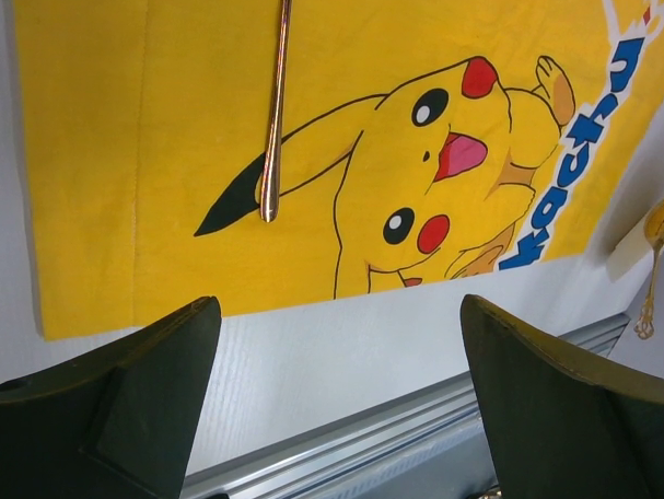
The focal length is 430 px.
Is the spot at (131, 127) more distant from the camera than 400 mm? nope
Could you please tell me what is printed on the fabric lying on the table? It shows a smiling Pikachu with red cheeks and black-tipped ears, beside blue lettering outlined in white.
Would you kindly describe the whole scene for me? A yellow cloth with a cartoon print lies on a pale surface, with a slim, shiny copper-gold utensil resting on it. A metal rail runs along the edge of the surface, and another gold item with an ornate end is at the right. Two dark gripper fingers reach in from the bottom corners.
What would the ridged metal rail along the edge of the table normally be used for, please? Building frames or mounting parts
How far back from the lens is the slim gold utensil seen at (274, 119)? 221 mm
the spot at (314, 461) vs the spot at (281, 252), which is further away the spot at (314, 461)
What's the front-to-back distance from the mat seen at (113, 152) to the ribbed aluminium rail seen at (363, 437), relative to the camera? 266 mm
